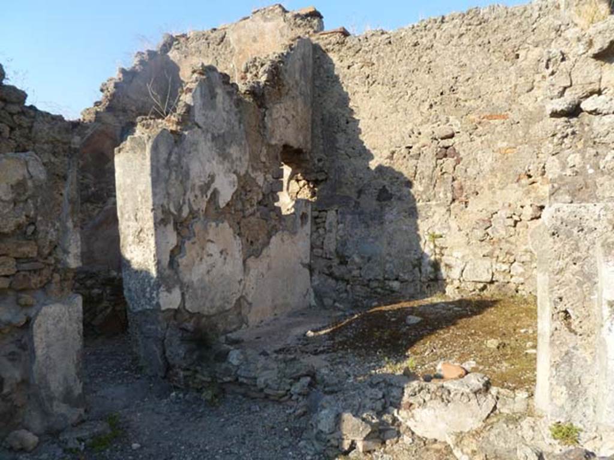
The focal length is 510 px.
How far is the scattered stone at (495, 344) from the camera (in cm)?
377.9
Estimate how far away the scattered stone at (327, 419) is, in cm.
292.6
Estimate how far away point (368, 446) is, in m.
2.81
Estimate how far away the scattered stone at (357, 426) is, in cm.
283.6
